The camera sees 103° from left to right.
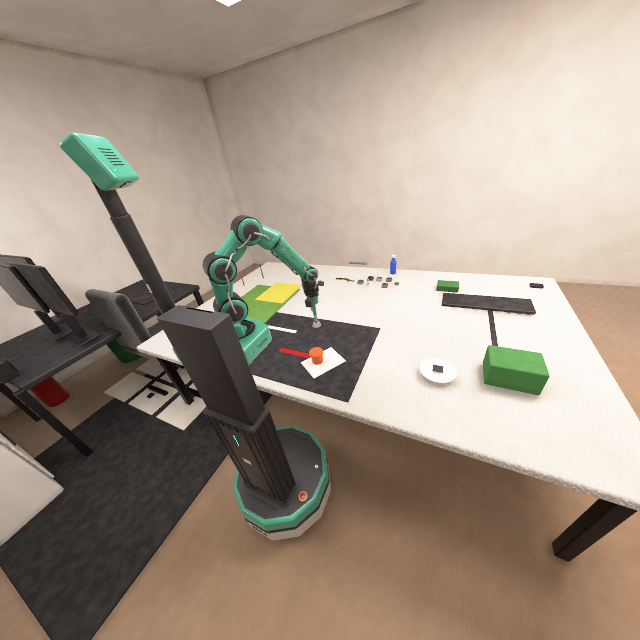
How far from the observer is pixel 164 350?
1.818m

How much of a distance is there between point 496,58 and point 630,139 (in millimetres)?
1507

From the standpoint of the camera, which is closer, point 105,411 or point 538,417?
point 538,417

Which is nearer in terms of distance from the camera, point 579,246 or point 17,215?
point 17,215

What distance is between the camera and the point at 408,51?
2743 millimetres

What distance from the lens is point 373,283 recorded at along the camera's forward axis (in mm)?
2302

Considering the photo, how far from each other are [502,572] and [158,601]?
1687 millimetres

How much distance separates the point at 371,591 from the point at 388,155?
4.106 meters

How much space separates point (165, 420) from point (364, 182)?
373.6 cm

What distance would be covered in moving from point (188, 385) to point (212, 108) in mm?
4240

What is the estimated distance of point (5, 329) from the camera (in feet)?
7.868

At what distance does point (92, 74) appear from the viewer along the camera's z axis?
8.836 feet

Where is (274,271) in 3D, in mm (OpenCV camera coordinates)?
(-512, -546, 2849)

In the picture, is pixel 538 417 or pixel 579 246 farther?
pixel 579 246

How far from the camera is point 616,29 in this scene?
2.158 meters

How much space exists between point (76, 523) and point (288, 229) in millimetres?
4272

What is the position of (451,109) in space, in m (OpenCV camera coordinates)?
(1.477, -2.365, 2.845)

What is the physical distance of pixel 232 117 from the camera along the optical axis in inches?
154.01

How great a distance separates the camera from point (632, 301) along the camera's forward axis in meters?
2.774

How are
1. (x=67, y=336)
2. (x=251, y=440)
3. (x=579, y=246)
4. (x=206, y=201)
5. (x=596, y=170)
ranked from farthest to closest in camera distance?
1. (x=206, y=201)
2. (x=579, y=246)
3. (x=596, y=170)
4. (x=67, y=336)
5. (x=251, y=440)

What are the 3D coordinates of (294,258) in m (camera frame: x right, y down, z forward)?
(-0.101, -0.243, 0.999)

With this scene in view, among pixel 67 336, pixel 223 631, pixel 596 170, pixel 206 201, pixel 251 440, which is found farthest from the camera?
pixel 206 201

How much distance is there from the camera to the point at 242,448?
44.12 inches
